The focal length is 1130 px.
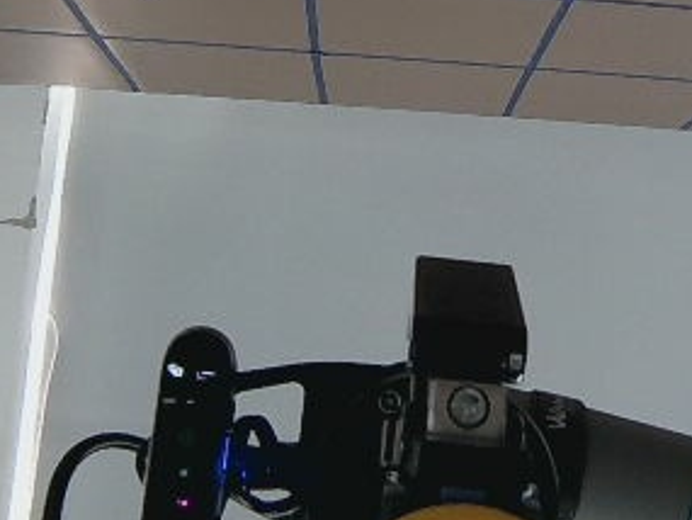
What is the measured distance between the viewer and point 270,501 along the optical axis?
39.6 cm

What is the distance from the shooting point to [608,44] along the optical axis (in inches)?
44.38

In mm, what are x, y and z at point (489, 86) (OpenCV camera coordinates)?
(169, -205, 1313)

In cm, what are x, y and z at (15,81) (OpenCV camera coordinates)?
(-39.2, -21.4, 136.7)

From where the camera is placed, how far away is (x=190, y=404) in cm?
37.4

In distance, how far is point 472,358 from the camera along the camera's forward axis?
392mm

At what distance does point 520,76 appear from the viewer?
1.275 meters

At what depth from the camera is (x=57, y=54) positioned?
1256mm

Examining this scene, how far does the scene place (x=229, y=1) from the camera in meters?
1.066

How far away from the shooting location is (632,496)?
455mm

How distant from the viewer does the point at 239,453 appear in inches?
15.30

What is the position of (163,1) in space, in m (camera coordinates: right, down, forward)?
(-0.173, -0.246, 1.073)
